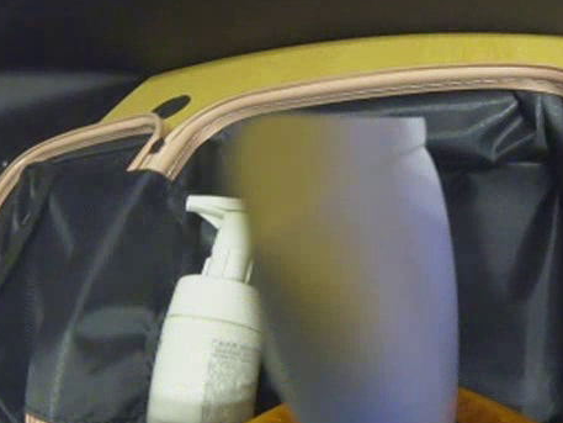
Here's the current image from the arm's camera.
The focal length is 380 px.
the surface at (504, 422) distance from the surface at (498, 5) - 41 centimetres
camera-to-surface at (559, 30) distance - 28 centimetres
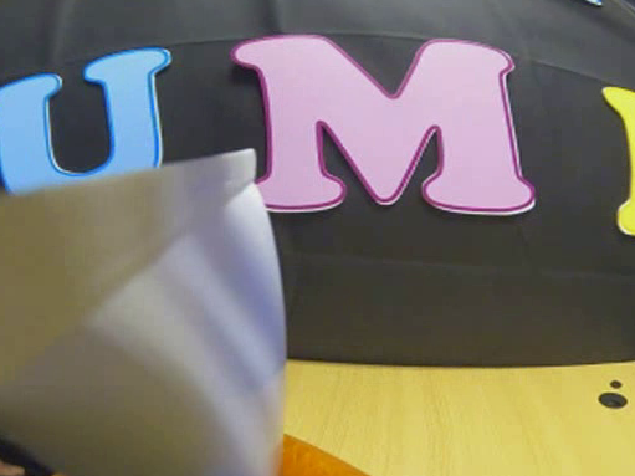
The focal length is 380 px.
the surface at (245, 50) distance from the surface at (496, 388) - 64 centimetres
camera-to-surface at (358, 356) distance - 56 centimetres
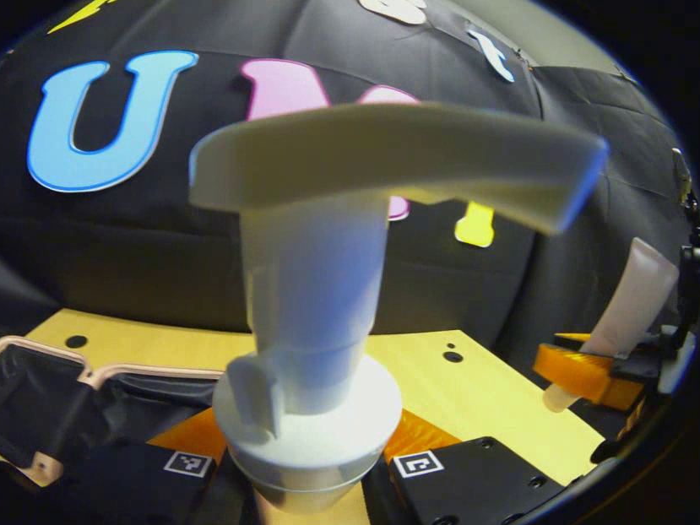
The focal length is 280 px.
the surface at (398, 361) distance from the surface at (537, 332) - 52 centimetres
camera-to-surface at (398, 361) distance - 55 centimetres
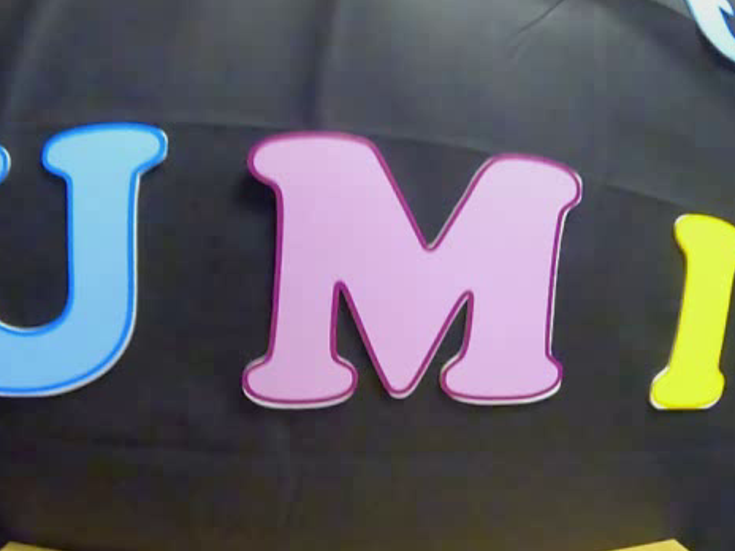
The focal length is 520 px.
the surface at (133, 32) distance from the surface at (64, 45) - 8 centimetres
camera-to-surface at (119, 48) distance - 42 centimetres
